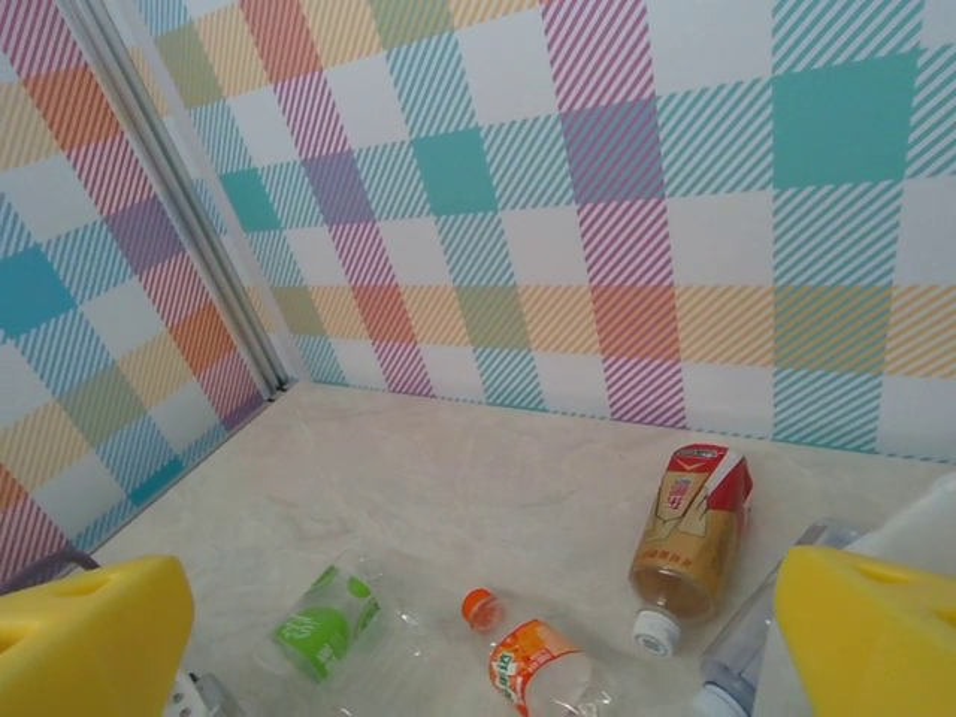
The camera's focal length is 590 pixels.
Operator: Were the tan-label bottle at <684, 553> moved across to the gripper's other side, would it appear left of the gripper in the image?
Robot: yes
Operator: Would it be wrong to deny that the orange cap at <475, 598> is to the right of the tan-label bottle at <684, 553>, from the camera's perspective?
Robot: no
